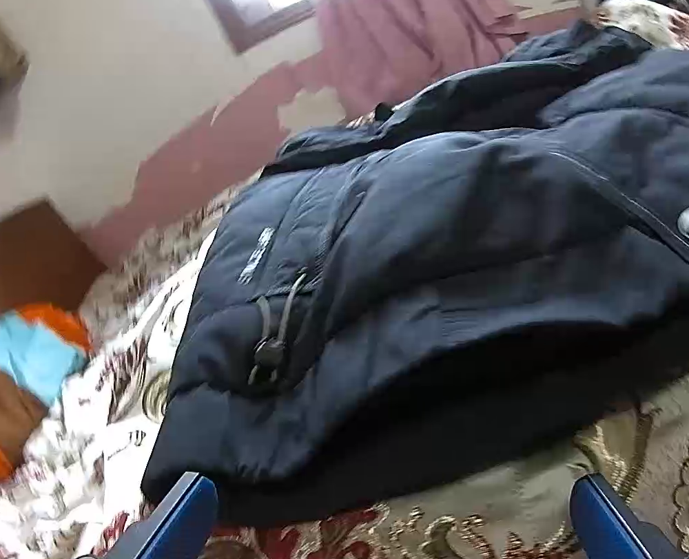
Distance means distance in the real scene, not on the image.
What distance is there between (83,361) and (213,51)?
43.96 inches

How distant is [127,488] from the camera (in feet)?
0.53

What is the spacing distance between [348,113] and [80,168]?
107.6 cm

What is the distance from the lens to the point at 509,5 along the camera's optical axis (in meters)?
1.18

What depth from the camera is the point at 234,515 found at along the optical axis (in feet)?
0.44

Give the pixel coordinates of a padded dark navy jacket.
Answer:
[504, 263]

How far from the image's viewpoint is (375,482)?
125 millimetres

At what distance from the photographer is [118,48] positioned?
1.29 meters

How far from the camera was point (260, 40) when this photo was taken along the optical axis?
131.3 cm

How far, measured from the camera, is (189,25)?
1.28 meters

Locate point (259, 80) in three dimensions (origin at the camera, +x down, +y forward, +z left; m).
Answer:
(-0.709, 1.363, 0.309)

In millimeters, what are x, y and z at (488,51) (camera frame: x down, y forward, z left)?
(-798, 1238, -450)

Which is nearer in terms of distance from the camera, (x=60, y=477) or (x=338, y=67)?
(x=60, y=477)

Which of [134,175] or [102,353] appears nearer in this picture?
[102,353]

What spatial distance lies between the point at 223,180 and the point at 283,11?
0.66 meters

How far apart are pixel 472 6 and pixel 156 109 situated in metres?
1.15

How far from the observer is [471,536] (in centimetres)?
10.2

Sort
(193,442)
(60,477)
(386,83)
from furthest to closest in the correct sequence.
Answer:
1. (386,83)
2. (60,477)
3. (193,442)
